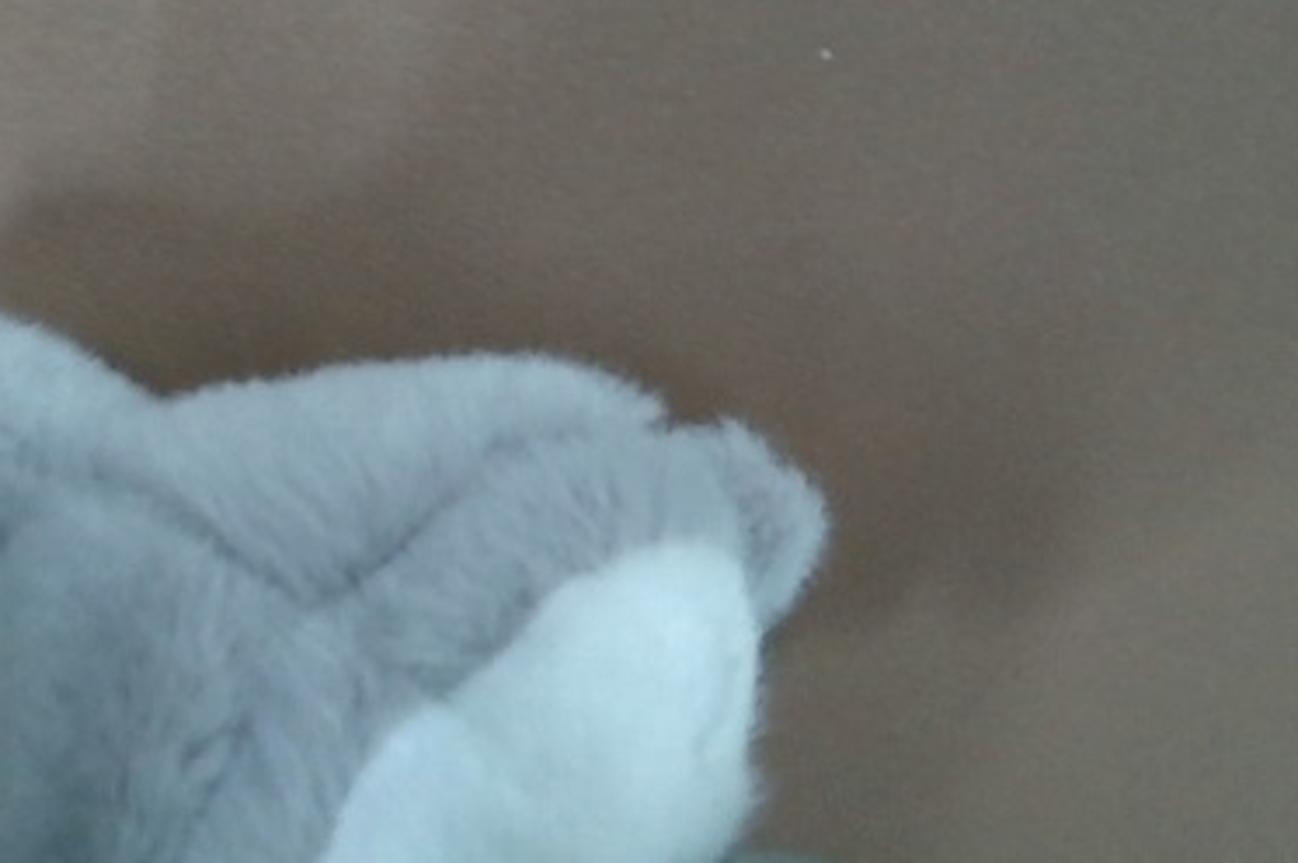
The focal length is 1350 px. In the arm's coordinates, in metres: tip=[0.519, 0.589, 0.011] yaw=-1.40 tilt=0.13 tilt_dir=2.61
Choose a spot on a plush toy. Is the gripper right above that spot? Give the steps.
Plush toy: at (353, 708)
Going straight down, the gripper lands at: (414, 745)
Offset right in the picture ≈ 0.001 m
Offset up in the picture ≈ 0.029 m
Picture right, in the arm's axes = (cos(yaw), sin(yaw)) = (cos(-1.40), sin(-1.40)) = (0.170, -0.985)
Picture up, in the arm's axes = (-sin(yaw), cos(yaw)) = (0.985, 0.170)
Move = offset right · picture right + offset up · picture up = 0.001 · (0.170, -0.985) + 0.029 · (0.985, 0.170) = (0.029, 0.004) m
New position = tip + move = (0.519, 0.589) + (0.029, 0.004) = (0.548, 0.593) m
Distance to move = √(0.029² + 0.004²) = 0.029 m
Lined up (within 0.02 m)? 0.029 ≥ 0.02, so no
